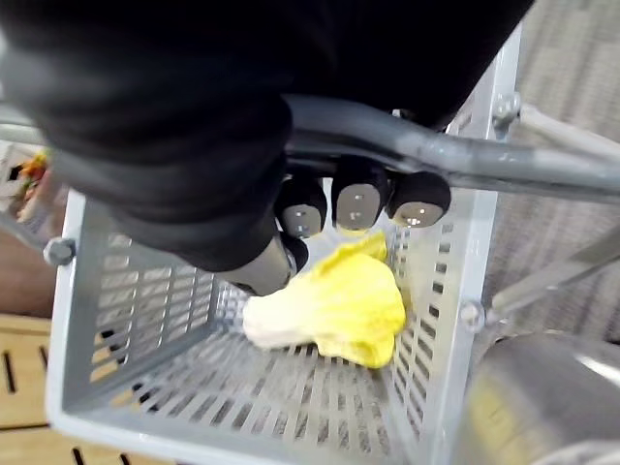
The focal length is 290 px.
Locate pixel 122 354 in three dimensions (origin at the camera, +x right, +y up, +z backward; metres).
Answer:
(-0.159, -0.098, -0.259)

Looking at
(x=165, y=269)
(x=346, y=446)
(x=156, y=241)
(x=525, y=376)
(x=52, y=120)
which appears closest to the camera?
(x=52, y=120)

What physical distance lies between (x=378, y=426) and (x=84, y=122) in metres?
0.266

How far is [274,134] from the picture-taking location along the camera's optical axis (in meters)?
0.057

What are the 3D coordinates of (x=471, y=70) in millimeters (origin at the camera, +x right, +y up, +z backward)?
(37, 38, -64)

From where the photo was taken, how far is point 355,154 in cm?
8.1

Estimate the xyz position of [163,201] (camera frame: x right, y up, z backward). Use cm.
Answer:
(-2.6, 0.8, -5.5)

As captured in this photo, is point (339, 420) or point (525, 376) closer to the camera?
point (525, 376)

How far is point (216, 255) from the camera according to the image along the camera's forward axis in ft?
0.238

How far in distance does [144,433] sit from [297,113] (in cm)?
24.4

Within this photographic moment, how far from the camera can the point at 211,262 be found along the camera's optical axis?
0.250ft

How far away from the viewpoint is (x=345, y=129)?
0.072 metres

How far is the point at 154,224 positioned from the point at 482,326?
0.175m

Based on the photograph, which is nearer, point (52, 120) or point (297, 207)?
point (52, 120)

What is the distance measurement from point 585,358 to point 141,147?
0.186 m

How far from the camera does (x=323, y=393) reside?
10.43 inches

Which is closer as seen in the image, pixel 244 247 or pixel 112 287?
pixel 244 247

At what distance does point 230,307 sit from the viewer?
1.248 feet

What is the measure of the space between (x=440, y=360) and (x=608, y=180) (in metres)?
0.132

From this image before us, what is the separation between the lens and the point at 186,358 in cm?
30.4

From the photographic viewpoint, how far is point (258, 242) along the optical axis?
7.7 centimetres

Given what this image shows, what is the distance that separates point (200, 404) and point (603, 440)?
0.786 feet

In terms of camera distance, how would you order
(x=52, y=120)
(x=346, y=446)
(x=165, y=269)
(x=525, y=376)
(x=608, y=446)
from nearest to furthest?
(x=52, y=120), (x=608, y=446), (x=525, y=376), (x=346, y=446), (x=165, y=269)
